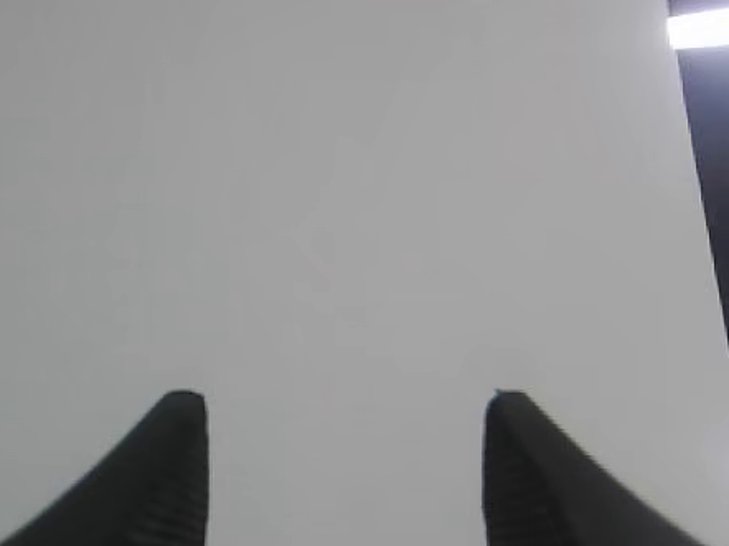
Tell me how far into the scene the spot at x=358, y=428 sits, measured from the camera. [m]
around 0.452 m

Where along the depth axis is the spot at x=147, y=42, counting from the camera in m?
around 0.391 m

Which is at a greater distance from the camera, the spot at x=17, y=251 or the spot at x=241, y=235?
the spot at x=241, y=235

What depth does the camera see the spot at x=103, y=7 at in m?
around 0.380 m

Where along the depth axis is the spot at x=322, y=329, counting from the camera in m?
around 0.442 m

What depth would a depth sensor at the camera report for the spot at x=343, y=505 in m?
around 0.441 m

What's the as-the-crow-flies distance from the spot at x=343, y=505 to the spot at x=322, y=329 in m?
around 0.094 m

